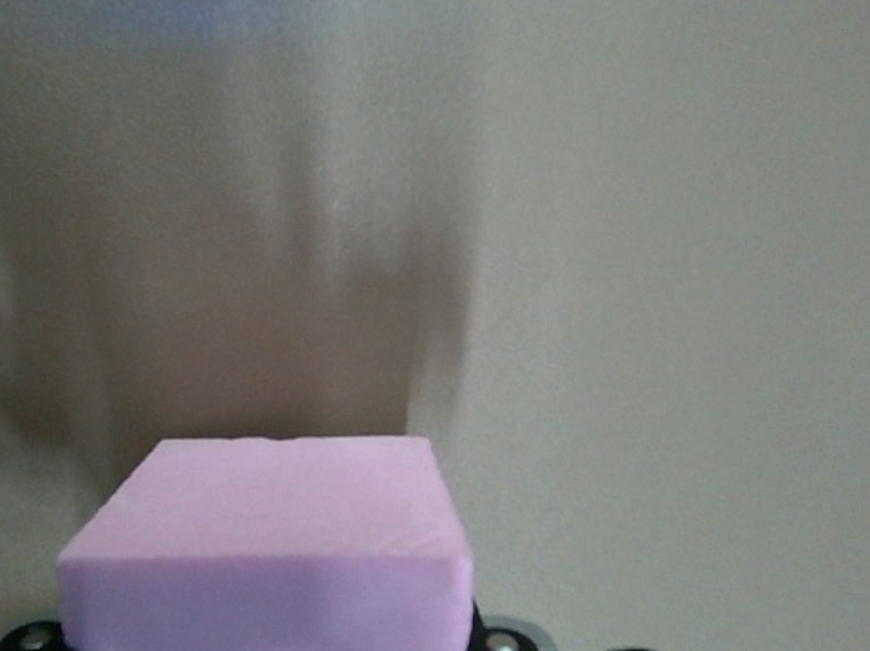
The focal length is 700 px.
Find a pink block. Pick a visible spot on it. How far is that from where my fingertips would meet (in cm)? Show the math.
Where the fingertips would meet: pixel (290, 598), depth ~ 16.4 cm
Pink block: pixel (266, 595), depth ~ 10.8 cm
Forward = object depth - fingertip depth = 10.8 - 16.4 = -5.6 cm
Right of the fingertips ~ 0.0 cm
Down from the fingertips ~ -2.2 cm
Distance = sqrt(forward**2 + right**2 + down**2) = sqrt((-5.6)**2 + 0.0**2 + (-2.2)**2) = 6.0 cm
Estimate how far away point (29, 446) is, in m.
0.159
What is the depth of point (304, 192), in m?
0.150
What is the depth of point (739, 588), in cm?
20.9
